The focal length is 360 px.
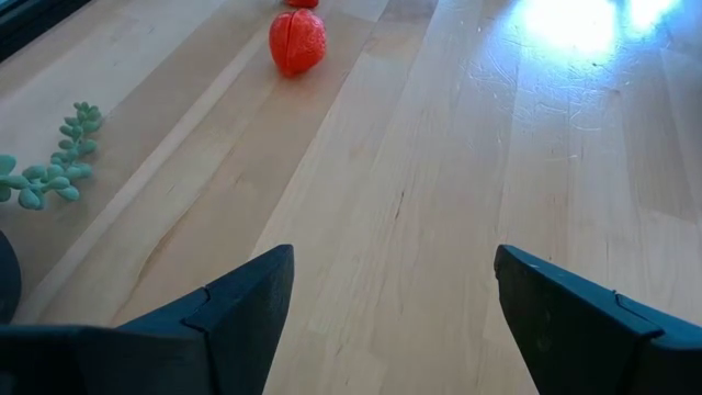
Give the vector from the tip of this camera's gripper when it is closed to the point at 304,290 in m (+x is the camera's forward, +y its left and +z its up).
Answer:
(0.089, 0.038, -0.031)

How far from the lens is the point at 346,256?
0.21 metres

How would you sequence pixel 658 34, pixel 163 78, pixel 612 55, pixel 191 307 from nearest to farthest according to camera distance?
pixel 191 307 → pixel 163 78 → pixel 612 55 → pixel 658 34

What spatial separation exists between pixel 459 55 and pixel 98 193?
1.032 ft

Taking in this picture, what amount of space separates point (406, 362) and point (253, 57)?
26.0 cm

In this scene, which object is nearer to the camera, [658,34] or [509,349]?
[509,349]

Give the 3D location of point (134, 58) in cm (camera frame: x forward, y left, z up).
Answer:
(28.0, 17.5, 11.3)

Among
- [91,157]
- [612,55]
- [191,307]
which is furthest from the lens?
[612,55]

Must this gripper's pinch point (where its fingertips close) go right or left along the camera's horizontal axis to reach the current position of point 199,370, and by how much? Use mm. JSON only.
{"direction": "left", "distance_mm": 35}

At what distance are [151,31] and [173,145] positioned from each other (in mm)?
132

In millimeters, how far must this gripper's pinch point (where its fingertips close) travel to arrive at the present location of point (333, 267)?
103

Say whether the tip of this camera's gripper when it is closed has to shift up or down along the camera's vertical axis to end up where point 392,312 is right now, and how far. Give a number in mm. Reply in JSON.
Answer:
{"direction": "down", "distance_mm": 43}

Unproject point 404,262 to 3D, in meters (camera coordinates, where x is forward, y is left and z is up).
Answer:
(0.215, -0.030, -0.037)

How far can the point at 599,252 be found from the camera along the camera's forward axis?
9.36 inches

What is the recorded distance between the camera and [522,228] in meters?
0.24

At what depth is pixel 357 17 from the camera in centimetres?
35.2

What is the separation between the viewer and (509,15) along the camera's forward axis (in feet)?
1.26

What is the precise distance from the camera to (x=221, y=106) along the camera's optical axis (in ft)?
0.87

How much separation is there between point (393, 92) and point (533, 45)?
6.90 inches

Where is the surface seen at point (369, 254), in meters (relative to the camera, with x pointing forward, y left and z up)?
(0.215, -0.009, -0.032)

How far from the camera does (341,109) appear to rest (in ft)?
0.92

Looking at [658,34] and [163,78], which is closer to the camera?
[163,78]

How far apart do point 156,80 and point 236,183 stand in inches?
4.63

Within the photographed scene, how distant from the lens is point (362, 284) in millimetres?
204

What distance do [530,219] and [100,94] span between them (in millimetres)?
320

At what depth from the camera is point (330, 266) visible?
20.8 centimetres

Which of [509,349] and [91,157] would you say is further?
[91,157]
